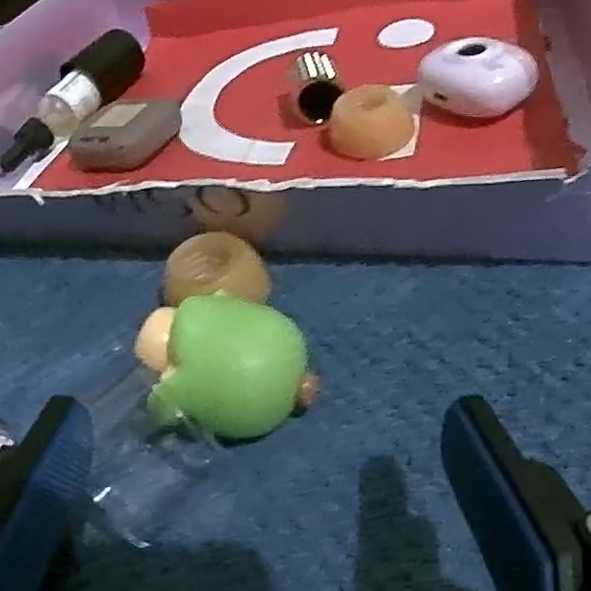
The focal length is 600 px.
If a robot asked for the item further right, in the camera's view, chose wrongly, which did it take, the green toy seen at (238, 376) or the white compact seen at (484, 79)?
the green toy
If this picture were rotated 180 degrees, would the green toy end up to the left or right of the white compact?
right
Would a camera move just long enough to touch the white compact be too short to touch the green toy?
no
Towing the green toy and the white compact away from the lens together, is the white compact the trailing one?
no
